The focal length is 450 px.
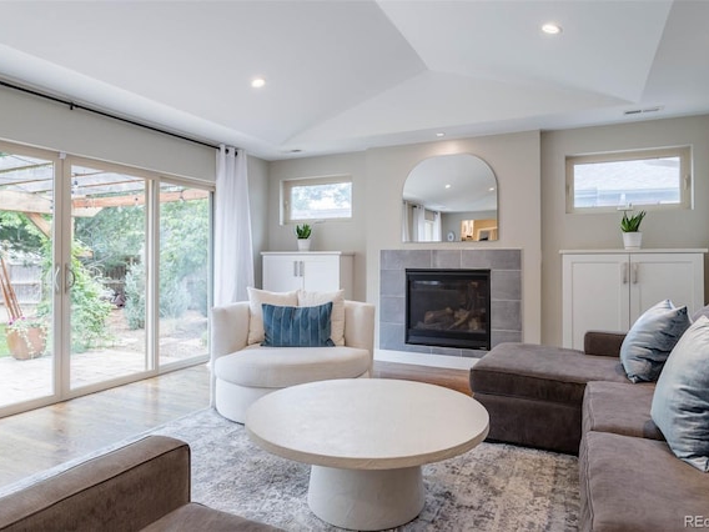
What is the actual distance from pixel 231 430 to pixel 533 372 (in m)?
1.92

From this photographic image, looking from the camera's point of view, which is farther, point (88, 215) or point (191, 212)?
point (191, 212)

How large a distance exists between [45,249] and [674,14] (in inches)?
175

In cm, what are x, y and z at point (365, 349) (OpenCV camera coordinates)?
(8, 64, 344)

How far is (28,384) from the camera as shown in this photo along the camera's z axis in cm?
347

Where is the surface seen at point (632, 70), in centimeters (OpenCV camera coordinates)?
(191, -134, 304)

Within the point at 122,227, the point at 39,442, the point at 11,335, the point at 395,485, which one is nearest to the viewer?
the point at 395,485

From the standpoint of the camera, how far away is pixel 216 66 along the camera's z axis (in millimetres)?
3366

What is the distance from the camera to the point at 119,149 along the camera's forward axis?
13.1 feet

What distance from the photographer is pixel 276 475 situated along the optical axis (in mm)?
2294

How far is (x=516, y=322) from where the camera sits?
4.42 m

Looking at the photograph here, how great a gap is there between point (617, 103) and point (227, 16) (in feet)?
10.0

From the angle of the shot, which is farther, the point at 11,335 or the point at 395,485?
the point at 11,335

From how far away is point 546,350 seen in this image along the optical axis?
10.0 ft

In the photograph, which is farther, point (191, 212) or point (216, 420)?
point (191, 212)

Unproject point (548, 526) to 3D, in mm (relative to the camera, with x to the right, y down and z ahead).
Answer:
(802, 1074, 1829)

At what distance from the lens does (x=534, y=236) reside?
4.37 meters

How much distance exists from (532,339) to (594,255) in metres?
0.99

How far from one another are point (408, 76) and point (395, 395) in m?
3.15

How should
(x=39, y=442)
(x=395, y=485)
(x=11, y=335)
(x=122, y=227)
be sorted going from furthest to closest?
(x=122, y=227) → (x=11, y=335) → (x=39, y=442) → (x=395, y=485)

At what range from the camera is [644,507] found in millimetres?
1165

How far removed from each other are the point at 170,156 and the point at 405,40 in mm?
2523

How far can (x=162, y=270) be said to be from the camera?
4563mm
